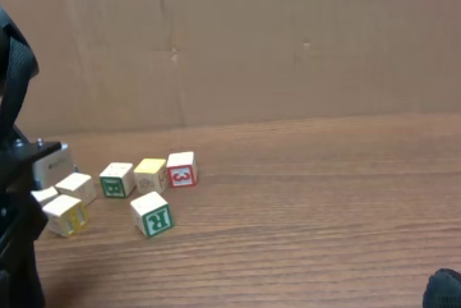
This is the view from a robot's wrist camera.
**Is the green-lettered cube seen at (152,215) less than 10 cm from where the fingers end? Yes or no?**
no

